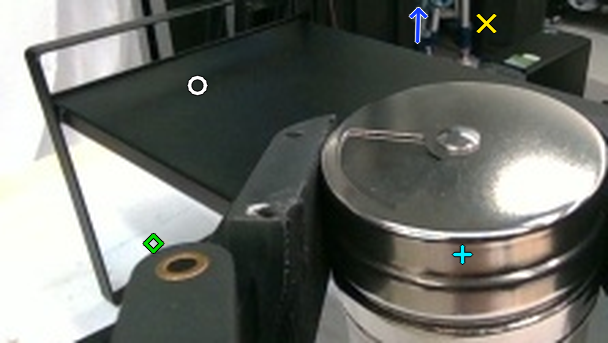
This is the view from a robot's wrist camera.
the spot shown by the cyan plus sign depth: 6.7 centimeters.
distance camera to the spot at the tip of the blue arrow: 226.4 centimeters.
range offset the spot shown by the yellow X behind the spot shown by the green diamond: 190.7 centimeters.
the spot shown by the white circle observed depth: 38.1 centimeters.
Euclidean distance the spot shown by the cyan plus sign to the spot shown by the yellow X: 253.6 centimeters.
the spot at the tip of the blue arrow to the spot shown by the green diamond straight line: 198.5 centimeters.
